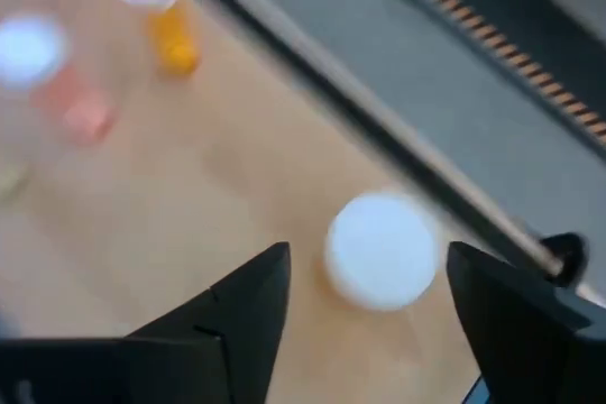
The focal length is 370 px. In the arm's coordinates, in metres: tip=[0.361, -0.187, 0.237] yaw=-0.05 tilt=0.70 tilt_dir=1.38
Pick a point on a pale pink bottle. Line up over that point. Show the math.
Pale pink bottle: at (33, 69)
Where the gripper would land: (362, 277)
Error right in the picture ≈ -0.133 m
Error up in the picture ≈ 0.078 m
Picture right, in the arm's axes = (cos(yaw), sin(yaw)) = (cos(-0.05), sin(-0.05)) = (0.999, -0.050)
Picture up, in the arm's axes = (-sin(yaw), cos(yaw)) = (0.050, 0.999)
Move = error right × picture right + error up × picture up = -0.133 × (0.999, -0.050) + 0.078 × (0.050, 0.999) = (-0.129, 0.085) m
New position = tip + move = (0.361, -0.187) + (-0.129, 0.085) = (0.232, -0.102) m
Length of the move = √((-0.129)² + 0.085²) = 0.154 m
Lined up before moving (within 0.02 m)? 0.154 ≥ 0.02, so no
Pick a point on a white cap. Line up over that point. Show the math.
White cap: at (382, 242)
Where the gripper would land: (362, 277)
Error right in the picture ≈ 0.007 m
Error up in the picture ≈ 0.013 m
Picture right, in the arm's axes = (cos(yaw), sin(yaw)) = (cos(-0.05), sin(-0.05)) = (0.999, -0.050)
Picture up, in the arm's axes = (-sin(yaw), cos(yaw)) = (0.050, 0.999)
Move = error right × picture right + error up × picture up = 0.007 × (0.999, -0.050) + 0.013 × (0.050, 0.999) = (0.008, 0.013) m
New position = tip + move = (0.361, -0.187) + (0.008, 0.013) = (0.369, -0.174) m
Length of the move = √(0.008² + 0.013²) = 0.015 m
Lined up before moving (within 0.02 m)? 0.015 < 0.02, so yes
